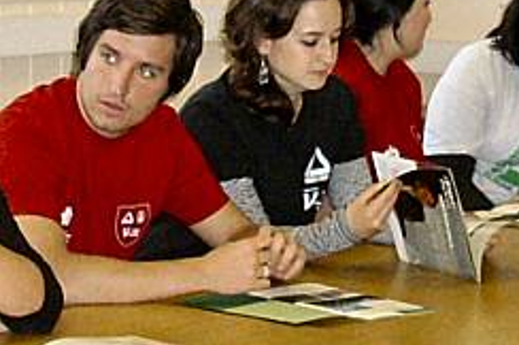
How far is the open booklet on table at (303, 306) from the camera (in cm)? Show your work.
Opposite edges: (184, 303), (416, 304)
Actual span ~ 36.3 cm
Apparent span = sqrt((416 - 184)**2 + (304 - 303)**2) = 232 px
Focal length ~ 2030 px
Distance = focal length * actual span / apparent span = 2030 * 36.3 / 232 = 317.6 cm
